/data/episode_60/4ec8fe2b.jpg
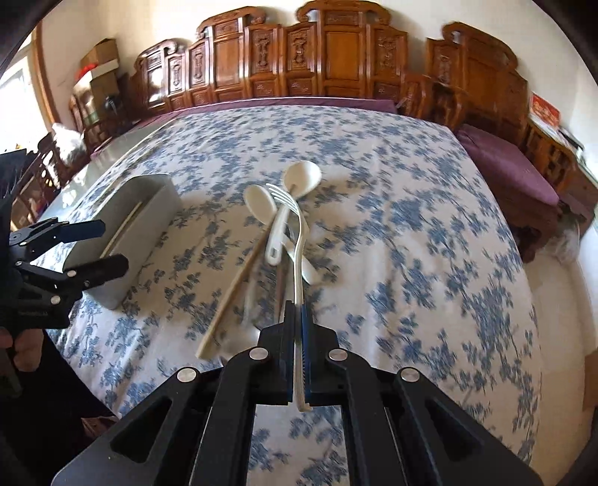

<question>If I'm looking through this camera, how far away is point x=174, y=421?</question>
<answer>Approx. 0.044 meters.</answer>
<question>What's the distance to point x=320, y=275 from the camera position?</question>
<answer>Approx. 0.234 meters.</answer>
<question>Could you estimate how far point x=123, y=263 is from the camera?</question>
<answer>Approx. 0.136 meters.</answer>
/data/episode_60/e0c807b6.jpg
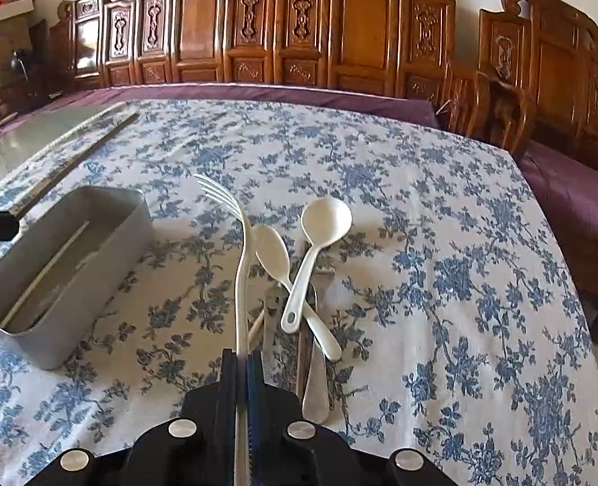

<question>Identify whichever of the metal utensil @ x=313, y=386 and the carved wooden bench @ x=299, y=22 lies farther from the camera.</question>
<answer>The carved wooden bench.</answer>
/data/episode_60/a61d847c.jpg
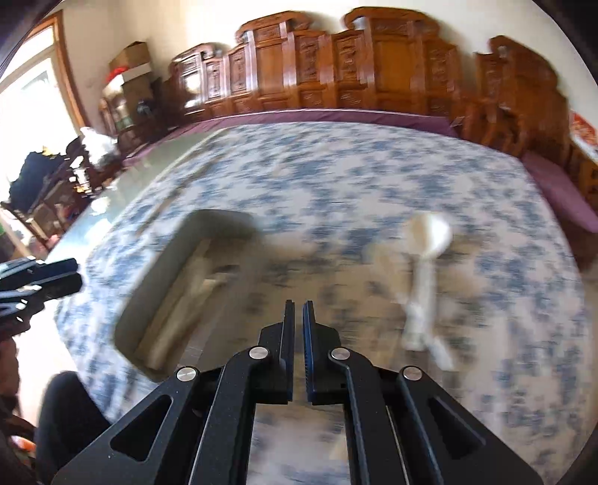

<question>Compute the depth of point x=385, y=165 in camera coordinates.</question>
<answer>Approx. 0.394 meters.</answer>
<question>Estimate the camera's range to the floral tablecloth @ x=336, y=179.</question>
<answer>Approx. 0.381 meters.</answer>
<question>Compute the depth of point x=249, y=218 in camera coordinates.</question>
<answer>Approx. 0.269 meters.</answer>
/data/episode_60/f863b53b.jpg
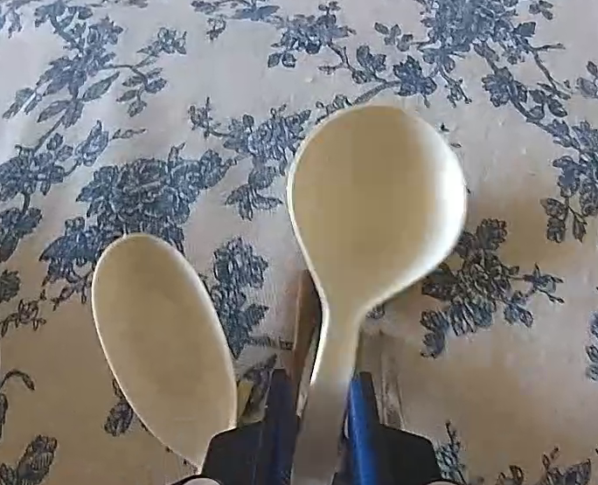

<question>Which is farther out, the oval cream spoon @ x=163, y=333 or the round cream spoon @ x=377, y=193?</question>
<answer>The round cream spoon.</answer>
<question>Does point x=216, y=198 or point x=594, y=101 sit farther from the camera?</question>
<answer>Point x=594, y=101.</answer>
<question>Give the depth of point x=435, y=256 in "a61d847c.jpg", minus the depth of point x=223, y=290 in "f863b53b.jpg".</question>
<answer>0.080 meters.</answer>
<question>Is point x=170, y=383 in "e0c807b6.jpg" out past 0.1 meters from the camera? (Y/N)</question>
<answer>Y.</answer>
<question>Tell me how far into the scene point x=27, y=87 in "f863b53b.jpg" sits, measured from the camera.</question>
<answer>Approx. 0.223 meters.</answer>
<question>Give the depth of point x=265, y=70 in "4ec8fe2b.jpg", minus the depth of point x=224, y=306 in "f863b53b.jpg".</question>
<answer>0.874 meters.</answer>
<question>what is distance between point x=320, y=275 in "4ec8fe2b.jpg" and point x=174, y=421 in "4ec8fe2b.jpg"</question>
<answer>Approx. 0.200 meters.</answer>
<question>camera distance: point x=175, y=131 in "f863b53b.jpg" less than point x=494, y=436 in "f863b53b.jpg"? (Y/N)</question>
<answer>N.</answer>
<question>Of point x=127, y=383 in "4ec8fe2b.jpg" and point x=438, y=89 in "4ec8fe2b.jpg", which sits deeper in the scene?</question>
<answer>Point x=438, y=89 in "4ec8fe2b.jpg".</answer>
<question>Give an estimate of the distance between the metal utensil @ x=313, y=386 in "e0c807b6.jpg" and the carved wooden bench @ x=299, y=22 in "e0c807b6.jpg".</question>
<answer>Approx. 1.368 meters.</answer>
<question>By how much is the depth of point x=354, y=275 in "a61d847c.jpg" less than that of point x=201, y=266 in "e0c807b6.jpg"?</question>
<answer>0.085 meters.</answer>
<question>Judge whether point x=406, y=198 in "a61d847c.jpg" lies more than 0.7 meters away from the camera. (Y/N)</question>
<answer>N.</answer>
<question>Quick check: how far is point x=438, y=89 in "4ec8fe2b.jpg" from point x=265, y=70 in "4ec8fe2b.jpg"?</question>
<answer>Approx. 0.961 meters.</answer>
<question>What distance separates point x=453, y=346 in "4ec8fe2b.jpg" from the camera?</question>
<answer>Approx. 0.170 meters.</answer>
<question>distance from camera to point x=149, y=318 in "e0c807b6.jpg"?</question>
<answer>Approx. 0.283 meters.</answer>
